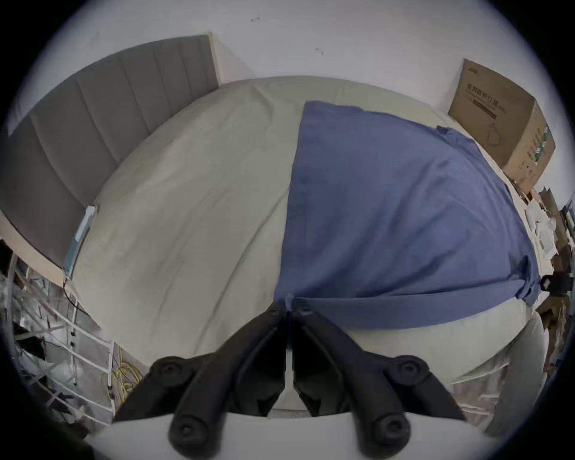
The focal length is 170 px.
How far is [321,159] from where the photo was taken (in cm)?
21.8

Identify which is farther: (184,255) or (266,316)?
(184,255)

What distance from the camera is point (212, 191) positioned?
194mm

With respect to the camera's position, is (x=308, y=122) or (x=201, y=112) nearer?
(x=308, y=122)

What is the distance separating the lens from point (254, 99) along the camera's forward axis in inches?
15.24

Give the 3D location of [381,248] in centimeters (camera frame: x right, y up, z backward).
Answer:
(10.1, -1.9, -16.7)

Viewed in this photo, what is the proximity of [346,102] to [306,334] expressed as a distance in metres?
0.521

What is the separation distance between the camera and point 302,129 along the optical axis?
0.263m

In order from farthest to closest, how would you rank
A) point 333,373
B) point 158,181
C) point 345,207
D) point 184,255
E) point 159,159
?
point 159,159 → point 158,181 → point 345,207 → point 184,255 → point 333,373

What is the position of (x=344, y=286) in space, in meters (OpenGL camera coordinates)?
(0.053, -0.052, -0.151)

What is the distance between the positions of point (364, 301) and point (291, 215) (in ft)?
0.374

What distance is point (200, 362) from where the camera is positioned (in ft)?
0.162

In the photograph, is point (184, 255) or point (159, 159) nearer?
point (184, 255)

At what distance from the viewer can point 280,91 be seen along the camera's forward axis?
1.420 feet

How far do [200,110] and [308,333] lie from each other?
0.586 metres

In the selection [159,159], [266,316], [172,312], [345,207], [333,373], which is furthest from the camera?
[159,159]

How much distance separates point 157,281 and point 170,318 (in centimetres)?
4.3

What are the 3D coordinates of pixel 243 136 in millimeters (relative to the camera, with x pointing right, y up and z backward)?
(-77, 165, -261)

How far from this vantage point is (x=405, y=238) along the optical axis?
170mm

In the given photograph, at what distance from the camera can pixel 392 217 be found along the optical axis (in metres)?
0.181

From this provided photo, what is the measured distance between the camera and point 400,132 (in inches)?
10.76

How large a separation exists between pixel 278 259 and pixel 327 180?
0.116m

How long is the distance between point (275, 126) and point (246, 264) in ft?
0.836
